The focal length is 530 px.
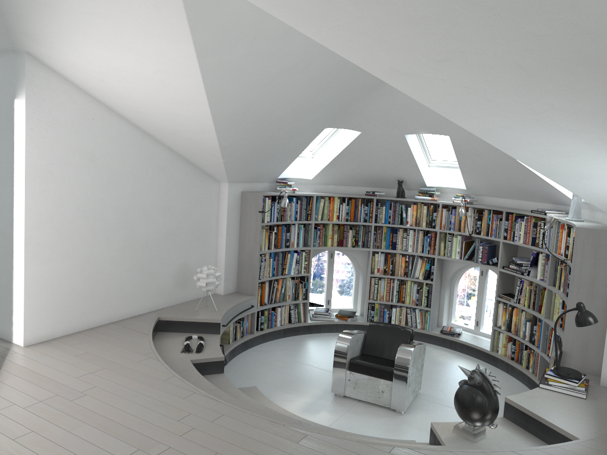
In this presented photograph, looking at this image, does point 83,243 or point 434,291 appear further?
point 434,291

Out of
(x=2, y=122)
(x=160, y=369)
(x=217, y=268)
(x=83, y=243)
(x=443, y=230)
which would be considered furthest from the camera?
(x=443, y=230)

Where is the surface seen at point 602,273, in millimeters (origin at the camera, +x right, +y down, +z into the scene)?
(2758, 569, 4846)

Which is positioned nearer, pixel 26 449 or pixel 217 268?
pixel 26 449

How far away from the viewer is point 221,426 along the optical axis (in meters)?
3.56

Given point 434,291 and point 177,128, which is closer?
point 177,128

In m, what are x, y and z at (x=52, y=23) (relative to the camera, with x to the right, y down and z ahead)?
(-1.85, -1.39, 3.87)

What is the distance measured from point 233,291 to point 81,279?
91.0 inches

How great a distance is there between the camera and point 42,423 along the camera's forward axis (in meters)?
3.47

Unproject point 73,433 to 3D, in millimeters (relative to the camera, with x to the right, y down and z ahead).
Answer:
(-1475, 1424, 3366)

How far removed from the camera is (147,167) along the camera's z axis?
5761 mm

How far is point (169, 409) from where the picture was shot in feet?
12.3

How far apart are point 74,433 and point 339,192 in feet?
17.3

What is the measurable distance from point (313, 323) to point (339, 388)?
2048mm

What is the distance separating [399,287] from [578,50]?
17.9 ft

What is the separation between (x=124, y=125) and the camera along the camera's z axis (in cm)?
544

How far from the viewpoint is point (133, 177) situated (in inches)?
221

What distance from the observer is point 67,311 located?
16.7 feet

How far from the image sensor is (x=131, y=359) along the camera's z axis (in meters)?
4.61

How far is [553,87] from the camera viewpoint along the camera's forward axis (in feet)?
9.78

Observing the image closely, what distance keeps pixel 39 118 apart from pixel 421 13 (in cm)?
354

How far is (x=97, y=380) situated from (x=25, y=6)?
2.85m

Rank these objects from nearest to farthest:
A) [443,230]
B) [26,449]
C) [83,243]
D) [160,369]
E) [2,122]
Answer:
[26,449], [160,369], [2,122], [83,243], [443,230]
